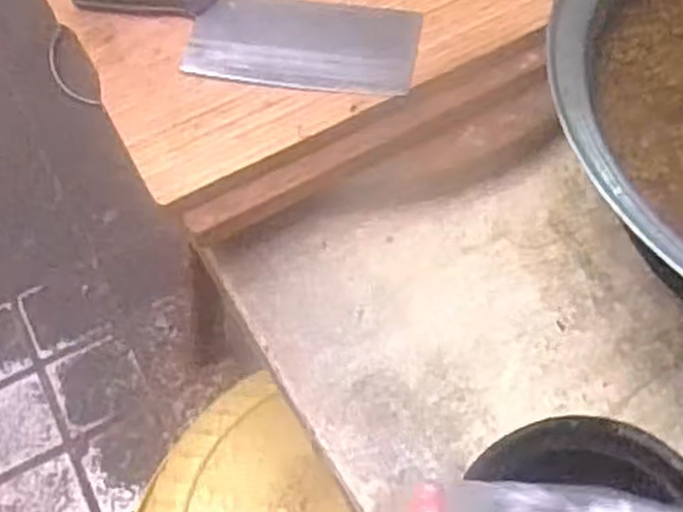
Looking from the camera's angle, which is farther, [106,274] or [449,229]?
[106,274]

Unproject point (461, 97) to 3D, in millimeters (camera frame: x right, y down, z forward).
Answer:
(99, -132, 689)

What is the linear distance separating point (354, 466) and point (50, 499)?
925 millimetres

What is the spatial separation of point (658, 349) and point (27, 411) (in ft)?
3.711

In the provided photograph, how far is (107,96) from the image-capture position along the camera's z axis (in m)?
0.674

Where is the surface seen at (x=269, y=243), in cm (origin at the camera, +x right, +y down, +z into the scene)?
(-6.1, -1.1, 69.8)

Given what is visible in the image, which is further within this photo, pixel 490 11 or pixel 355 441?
pixel 490 11

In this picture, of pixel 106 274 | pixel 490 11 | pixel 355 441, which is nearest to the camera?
pixel 355 441

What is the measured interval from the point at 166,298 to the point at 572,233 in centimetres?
98.0

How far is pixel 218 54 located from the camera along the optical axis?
704 mm

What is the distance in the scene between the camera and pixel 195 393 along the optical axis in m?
1.430

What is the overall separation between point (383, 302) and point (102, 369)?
0.932m

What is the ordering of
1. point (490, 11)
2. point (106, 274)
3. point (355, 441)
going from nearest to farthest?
point (355, 441)
point (490, 11)
point (106, 274)

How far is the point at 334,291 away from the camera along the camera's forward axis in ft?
2.203

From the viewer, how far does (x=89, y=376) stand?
4.769 ft

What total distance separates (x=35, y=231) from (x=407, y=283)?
112.3 cm

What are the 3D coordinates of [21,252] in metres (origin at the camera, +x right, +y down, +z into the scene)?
(-0.613, -0.007, 1.564)

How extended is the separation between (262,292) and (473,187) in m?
0.202

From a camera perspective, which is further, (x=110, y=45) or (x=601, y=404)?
(x=110, y=45)

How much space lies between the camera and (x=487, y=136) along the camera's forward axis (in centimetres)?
70.0

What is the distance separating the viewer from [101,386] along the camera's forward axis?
4.745ft

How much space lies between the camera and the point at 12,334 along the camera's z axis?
1.499m

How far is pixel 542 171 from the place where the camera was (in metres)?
0.704
